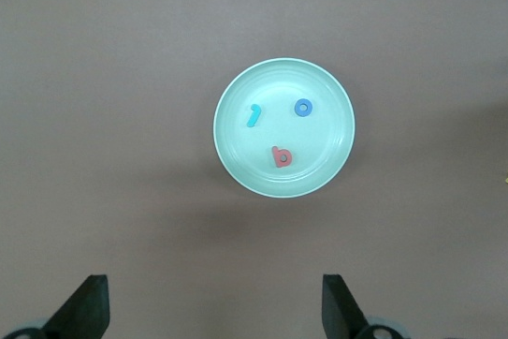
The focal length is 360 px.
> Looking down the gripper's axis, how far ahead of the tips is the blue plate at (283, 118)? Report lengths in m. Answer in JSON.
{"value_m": 0.366}
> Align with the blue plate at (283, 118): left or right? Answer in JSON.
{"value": "right"}
